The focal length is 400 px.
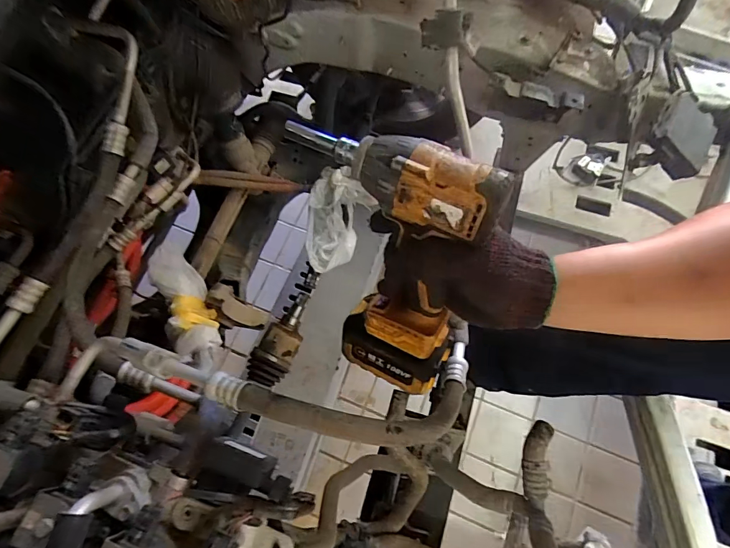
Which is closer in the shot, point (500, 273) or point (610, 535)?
point (500, 273)

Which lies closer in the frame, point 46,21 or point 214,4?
point 46,21

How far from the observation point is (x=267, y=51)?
0.857m

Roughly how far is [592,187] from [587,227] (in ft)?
0.427

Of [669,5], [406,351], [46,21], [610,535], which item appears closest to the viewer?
[406,351]

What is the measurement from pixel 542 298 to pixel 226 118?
72.2cm

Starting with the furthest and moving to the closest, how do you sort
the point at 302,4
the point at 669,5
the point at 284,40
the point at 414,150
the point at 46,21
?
the point at 669,5, the point at 284,40, the point at 302,4, the point at 46,21, the point at 414,150

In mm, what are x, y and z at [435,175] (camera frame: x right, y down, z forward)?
(52, -73, 299)

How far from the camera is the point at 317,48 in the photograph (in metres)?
0.829

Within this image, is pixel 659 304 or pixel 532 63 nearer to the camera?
pixel 659 304

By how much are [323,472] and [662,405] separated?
125.8cm

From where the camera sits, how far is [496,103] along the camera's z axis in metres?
0.799

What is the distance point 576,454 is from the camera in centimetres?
144.2

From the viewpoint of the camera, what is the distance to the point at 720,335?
31.7 centimetres

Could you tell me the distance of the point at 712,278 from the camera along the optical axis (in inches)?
11.79

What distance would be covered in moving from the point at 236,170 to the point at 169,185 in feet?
1.031

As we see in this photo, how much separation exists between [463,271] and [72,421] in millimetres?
335

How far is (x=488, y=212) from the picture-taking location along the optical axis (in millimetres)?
293

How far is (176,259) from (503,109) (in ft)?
2.297

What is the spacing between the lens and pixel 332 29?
780 millimetres

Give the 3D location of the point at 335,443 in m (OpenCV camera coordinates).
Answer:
(-0.113, 0.659, 1.558)

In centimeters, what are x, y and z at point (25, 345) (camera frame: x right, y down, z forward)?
(-38.7, 8.1, 45.8)

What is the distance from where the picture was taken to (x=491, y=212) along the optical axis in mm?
293
